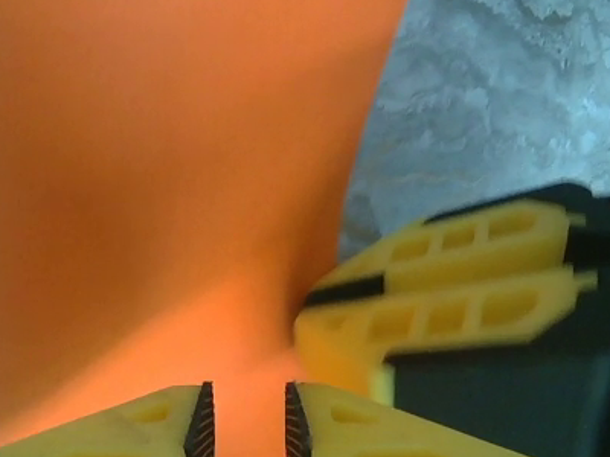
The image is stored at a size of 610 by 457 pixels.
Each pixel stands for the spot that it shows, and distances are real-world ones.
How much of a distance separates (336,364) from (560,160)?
0.15m

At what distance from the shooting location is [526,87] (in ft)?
0.69

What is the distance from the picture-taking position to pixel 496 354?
0.10 metres

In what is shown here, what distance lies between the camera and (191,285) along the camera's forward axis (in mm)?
129

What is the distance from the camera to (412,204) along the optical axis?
7.01 inches

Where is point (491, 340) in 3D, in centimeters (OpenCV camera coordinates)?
(3.2, 1.9, 10.8)

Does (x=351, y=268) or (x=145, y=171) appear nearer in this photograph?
(x=145, y=171)

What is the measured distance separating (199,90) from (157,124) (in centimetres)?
1.2

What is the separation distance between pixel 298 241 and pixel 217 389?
0.04m

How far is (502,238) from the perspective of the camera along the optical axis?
0.14 meters

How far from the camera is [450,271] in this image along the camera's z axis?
0.454ft

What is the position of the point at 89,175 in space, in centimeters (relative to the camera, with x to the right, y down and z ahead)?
(-4.1, -1.0, 10.9)

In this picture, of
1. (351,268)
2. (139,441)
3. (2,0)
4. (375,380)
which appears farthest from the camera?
(351,268)

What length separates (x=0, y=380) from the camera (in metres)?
0.10

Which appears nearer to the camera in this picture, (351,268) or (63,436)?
(63,436)

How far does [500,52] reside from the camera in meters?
0.20

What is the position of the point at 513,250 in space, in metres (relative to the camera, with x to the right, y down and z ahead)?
(0.044, 0.004, 0.134)

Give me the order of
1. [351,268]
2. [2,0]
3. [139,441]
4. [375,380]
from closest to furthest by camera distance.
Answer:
1. [139,441]
2. [2,0]
3. [375,380]
4. [351,268]

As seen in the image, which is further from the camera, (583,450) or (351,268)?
(351,268)

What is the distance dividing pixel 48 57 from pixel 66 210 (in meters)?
0.03

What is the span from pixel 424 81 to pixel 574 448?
0.346 ft

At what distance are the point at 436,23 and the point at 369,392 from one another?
0.365ft

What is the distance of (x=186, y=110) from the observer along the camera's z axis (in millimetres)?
120
